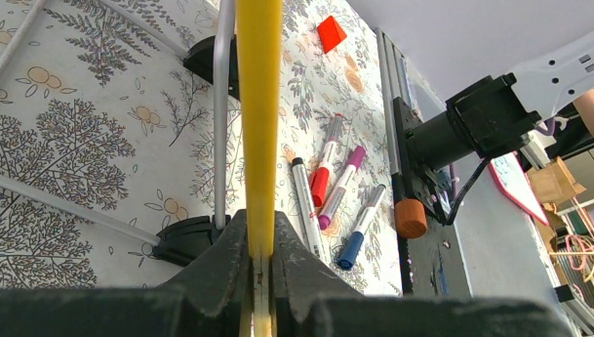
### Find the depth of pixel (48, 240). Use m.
About 0.171 metres.

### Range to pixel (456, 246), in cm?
About 53.1 centimetres.

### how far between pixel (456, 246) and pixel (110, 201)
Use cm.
About 44.5 centimetres.

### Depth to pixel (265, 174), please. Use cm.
About 7.5 centimetres.

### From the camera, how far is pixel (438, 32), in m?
About 0.786 metres.

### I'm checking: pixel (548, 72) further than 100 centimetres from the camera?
No.

